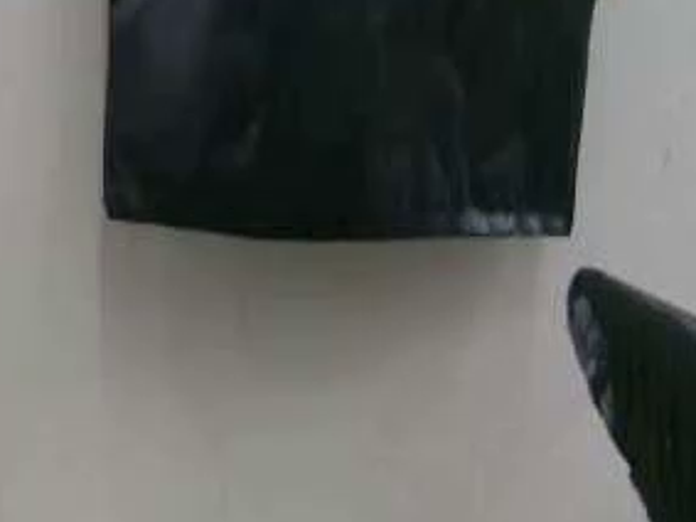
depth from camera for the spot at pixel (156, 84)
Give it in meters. 0.399 meters
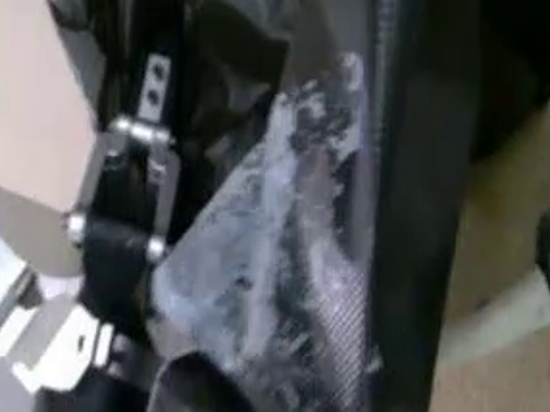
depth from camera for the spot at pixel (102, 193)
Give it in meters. 0.263 meters
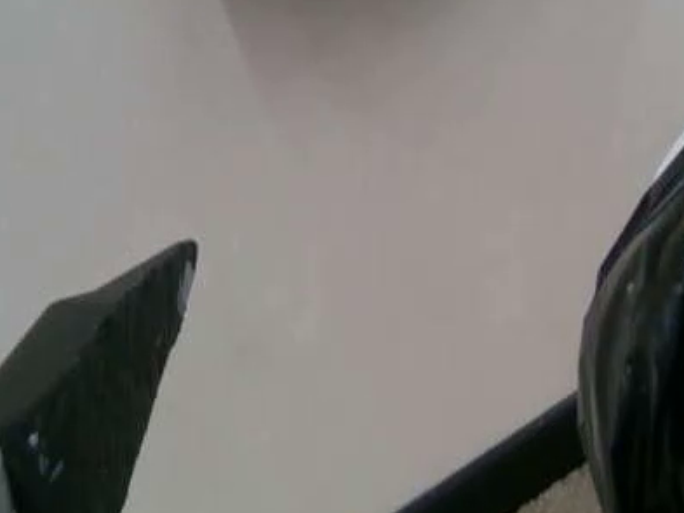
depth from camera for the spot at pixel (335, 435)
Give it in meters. 0.441 meters
